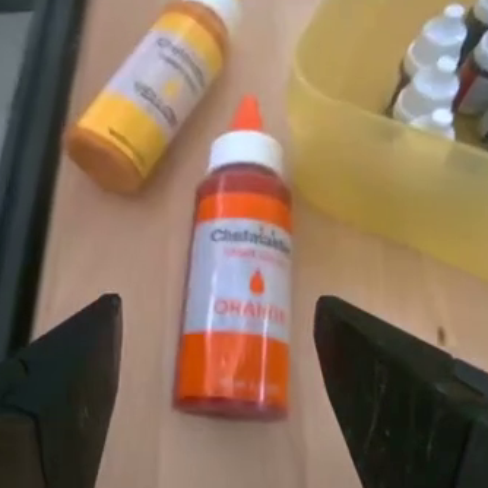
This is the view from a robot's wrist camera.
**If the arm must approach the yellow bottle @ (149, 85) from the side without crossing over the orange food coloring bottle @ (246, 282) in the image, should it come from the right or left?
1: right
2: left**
2

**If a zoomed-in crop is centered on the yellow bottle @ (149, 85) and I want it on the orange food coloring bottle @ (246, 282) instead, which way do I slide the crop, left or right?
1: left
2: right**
2

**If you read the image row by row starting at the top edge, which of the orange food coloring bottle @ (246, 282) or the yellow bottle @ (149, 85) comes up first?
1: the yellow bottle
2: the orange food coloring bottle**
1

